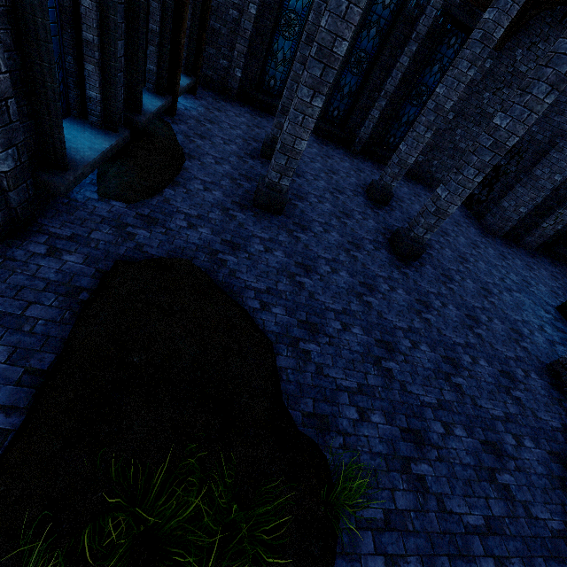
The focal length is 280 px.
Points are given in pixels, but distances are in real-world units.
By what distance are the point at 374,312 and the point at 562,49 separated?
5558mm

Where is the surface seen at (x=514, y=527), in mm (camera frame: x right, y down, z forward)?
(2951, 3121, 3625)

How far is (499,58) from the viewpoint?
11039 millimetres

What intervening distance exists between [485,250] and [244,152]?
31.8ft

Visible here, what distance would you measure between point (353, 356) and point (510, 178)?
13433 mm

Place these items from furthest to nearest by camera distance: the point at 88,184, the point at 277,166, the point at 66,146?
the point at 277,166 → the point at 88,184 → the point at 66,146

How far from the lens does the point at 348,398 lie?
158 inches

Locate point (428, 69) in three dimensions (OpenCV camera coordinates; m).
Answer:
(5.94, -8.77, 11.62)

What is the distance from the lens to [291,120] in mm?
5422

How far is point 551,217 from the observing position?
1220 centimetres

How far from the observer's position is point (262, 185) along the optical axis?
637cm

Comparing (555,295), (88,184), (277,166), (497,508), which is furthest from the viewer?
(555,295)

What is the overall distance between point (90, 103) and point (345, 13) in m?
4.42

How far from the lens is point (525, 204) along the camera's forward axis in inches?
463

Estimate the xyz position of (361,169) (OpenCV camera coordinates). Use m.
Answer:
(3.30, -4.84, 12.05)

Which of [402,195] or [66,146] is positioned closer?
[66,146]

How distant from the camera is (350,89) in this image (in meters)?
12.1

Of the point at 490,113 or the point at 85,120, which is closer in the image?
the point at 85,120

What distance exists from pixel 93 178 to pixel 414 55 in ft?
41.3

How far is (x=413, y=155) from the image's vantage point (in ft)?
29.1

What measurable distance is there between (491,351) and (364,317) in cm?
327

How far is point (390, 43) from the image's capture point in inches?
425

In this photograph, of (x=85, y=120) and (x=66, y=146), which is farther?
(x=85, y=120)
